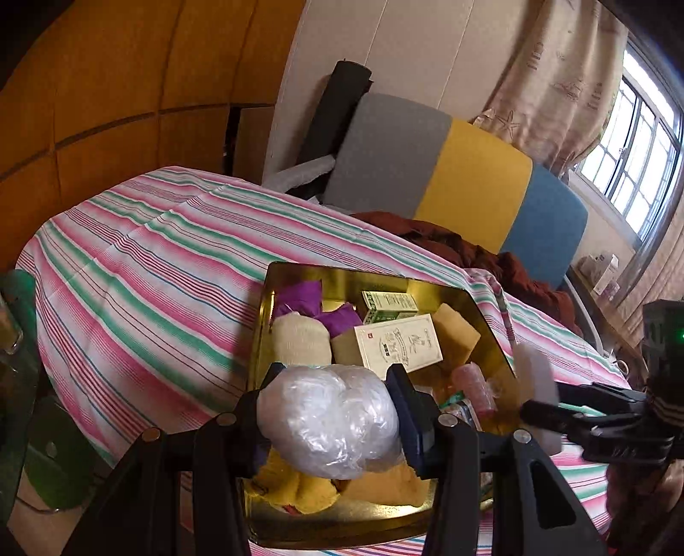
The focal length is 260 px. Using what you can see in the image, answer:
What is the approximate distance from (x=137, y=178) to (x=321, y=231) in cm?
53.6

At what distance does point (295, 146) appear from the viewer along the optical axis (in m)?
1.255

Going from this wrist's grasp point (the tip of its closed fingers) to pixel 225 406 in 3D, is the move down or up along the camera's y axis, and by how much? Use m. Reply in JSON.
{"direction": "down", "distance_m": 0.061}

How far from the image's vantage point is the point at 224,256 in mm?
354

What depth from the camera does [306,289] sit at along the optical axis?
0.287 metres

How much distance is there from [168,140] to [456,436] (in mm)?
1020

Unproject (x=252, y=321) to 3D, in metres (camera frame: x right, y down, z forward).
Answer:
(-0.095, 0.026, 0.285)

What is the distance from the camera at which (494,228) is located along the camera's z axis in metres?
0.876

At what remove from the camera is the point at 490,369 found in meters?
0.278

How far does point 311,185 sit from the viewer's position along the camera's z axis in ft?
3.515

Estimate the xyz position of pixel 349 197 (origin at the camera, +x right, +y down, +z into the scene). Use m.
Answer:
(0.050, -0.410, 1.015)

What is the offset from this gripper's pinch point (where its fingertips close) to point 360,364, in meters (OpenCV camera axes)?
(0.020, 0.020, 0.085)

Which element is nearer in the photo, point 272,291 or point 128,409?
point 128,409

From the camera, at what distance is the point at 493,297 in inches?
18.25

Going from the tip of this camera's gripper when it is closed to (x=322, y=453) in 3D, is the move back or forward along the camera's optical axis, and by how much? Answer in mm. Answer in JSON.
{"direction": "back", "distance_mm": 59}

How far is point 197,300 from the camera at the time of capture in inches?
11.24

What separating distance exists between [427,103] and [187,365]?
1308 millimetres

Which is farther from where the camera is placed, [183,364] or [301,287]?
[301,287]

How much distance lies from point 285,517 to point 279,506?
32 millimetres

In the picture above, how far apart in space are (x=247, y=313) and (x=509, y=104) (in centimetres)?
130.6

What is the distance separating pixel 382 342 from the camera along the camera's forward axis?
0.227m

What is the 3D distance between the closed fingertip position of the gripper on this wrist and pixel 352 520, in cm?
14.7

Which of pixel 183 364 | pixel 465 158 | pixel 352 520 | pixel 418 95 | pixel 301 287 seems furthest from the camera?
pixel 418 95

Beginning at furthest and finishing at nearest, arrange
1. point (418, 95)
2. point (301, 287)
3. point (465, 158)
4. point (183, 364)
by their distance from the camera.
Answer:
1. point (418, 95)
2. point (465, 158)
3. point (301, 287)
4. point (183, 364)

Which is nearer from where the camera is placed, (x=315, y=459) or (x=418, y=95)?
(x=315, y=459)

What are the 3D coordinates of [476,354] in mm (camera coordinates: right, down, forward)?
(183, 73, 307)

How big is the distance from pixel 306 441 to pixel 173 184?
0.654 meters
